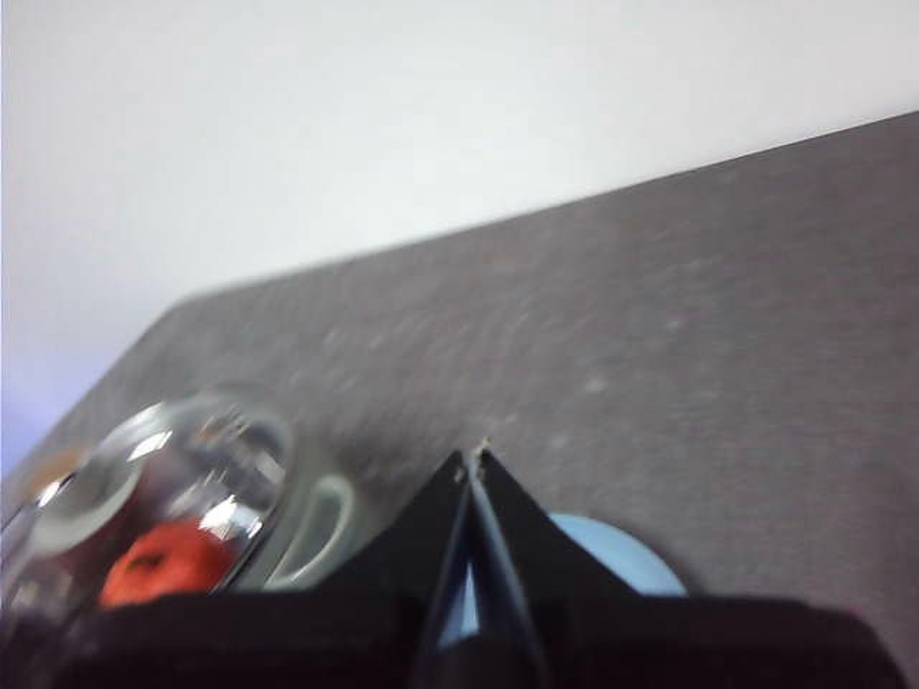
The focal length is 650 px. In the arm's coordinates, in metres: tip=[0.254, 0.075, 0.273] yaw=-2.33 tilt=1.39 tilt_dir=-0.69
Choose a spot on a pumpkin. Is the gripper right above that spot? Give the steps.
Pumpkin: at (165, 564)
Spot straight below the gripper: below the picture
Offset right in the picture ≈ -0.255 m
Offset up in the picture ≈ 0.164 m
Picture right, in the arm's axes = (cos(yaw), sin(yaw)) = (cos(-2.33), sin(-2.33)) = (-0.688, -0.725)
Picture up, in the arm's axes = (-sin(yaw), cos(yaw)) = (0.725, -0.688)
Move = offset right × picture right + offset up × picture up = -0.255 × (-0.688, -0.725) + 0.164 × (0.725, -0.688) = (0.294, 0.072) m
New position = tip + move = (0.254, 0.075) + (0.294, 0.072) = (0.548, 0.147) m
Length of the move = √(0.294² + 0.072²) = 0.303 m
Lined up (within 0.02 m)? 0.303 ≥ 0.02, so no
